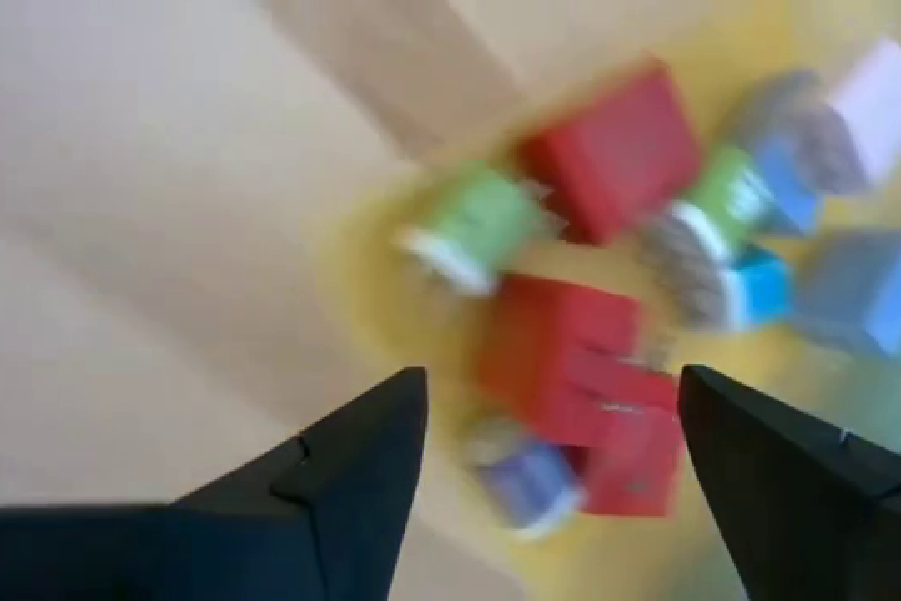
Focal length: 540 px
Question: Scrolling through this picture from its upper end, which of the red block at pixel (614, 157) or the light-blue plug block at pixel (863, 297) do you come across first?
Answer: the red block

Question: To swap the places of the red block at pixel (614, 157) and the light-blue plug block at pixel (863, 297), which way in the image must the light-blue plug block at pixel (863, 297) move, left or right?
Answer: left

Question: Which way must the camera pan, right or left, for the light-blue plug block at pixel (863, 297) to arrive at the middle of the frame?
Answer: right

